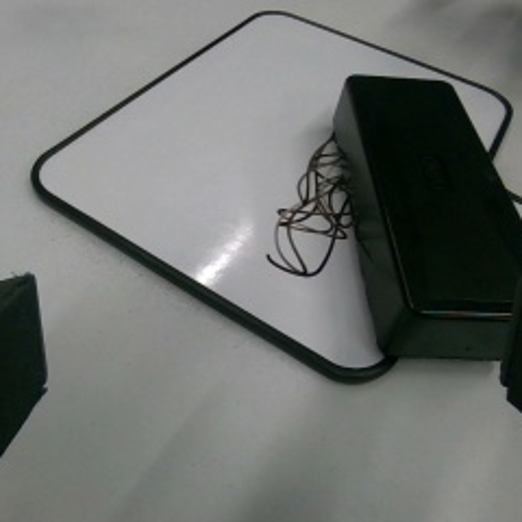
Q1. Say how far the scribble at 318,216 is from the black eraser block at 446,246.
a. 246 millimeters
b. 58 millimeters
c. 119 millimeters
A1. b

